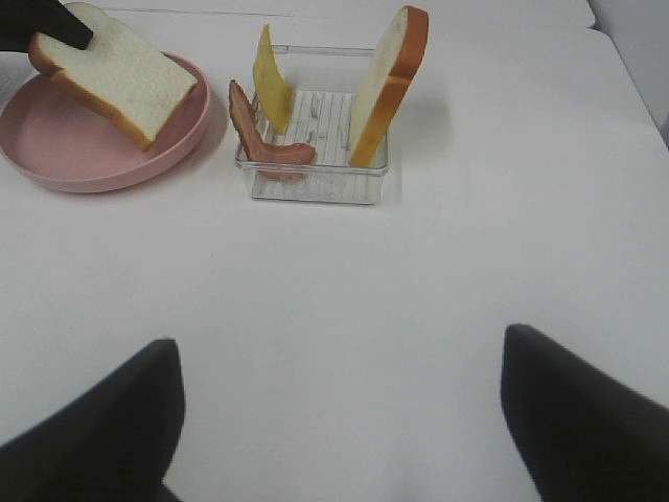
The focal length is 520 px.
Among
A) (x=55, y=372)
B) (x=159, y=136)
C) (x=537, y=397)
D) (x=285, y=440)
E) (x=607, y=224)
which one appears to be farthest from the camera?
(x=159, y=136)

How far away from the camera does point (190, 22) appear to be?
68.6cm

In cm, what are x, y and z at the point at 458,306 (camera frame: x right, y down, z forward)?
(9.7, 5.9, 40.8)

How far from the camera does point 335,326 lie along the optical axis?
0.40 meters

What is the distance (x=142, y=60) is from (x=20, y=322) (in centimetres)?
25.7

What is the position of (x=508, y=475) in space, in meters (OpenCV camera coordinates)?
(0.109, 0.152, 0.329)

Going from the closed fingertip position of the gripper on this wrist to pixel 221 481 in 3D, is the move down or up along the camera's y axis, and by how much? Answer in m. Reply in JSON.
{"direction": "down", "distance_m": 0.125}

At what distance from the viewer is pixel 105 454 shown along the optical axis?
8.3 cm

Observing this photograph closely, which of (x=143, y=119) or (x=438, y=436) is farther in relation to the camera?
(x=143, y=119)

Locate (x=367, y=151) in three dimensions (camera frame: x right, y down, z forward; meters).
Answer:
(0.030, -0.074, 0.480)

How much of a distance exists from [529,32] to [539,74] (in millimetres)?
91

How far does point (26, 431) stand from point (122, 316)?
0.315 ft

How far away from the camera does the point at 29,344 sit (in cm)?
38.9

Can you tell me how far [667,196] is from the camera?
485 millimetres

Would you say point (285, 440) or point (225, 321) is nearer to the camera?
point (285, 440)

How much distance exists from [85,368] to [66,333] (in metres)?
0.04

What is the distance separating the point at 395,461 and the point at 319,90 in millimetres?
404

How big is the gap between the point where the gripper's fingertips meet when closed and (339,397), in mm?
255

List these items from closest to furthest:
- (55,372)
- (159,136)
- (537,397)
(537,397), (55,372), (159,136)

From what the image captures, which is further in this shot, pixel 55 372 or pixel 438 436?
pixel 55 372

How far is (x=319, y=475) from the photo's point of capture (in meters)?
0.33

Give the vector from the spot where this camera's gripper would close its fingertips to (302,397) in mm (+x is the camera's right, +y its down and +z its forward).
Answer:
(-22, 84, 241)

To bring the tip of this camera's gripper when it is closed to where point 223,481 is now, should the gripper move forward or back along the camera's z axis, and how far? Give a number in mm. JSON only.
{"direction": "forward", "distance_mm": 208}

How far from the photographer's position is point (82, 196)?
19.13 inches

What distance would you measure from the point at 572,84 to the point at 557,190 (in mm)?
178

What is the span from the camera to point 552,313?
40.5cm

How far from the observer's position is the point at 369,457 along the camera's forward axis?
1.102 ft
